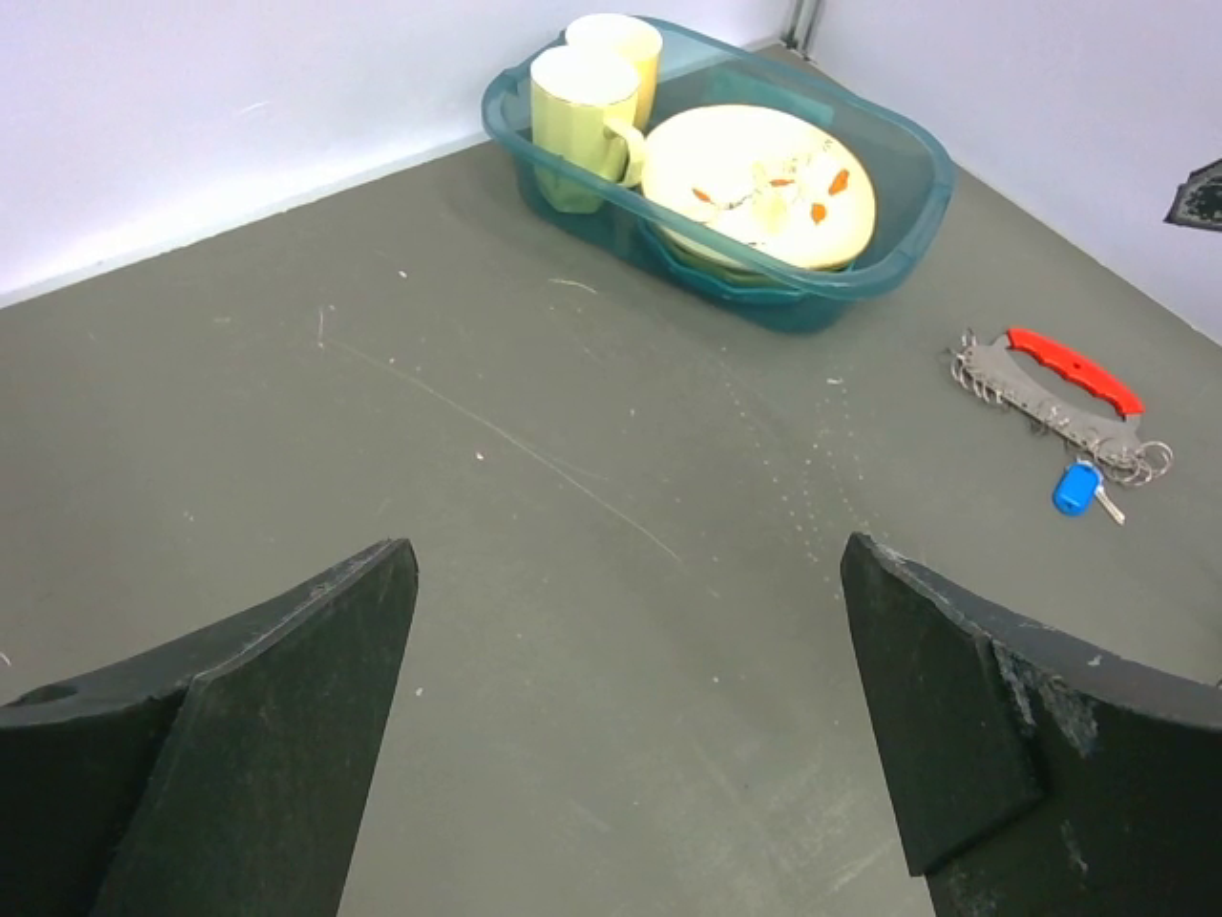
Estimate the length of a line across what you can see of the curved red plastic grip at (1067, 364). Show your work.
Actual size ≈ 11.7 cm
Edge pixels: (1011, 330), (1143, 410)
Apparent size = √((1143 − 1011)² + (410 − 330)²) = 154 px
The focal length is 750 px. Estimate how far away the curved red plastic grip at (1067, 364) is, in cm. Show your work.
Distance from the camera = focal length × actual size ÷ apparent size = 750 × 11.7 ÷ 154 = 57.0 cm
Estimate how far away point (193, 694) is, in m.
0.075
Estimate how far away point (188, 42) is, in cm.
51.8
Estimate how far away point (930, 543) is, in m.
0.500
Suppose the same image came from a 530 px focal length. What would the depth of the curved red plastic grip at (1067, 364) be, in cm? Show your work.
Distance from the camera = focal length × actual size ÷ apparent size = 530 × 11.7 ÷ 154 = 40.3 cm
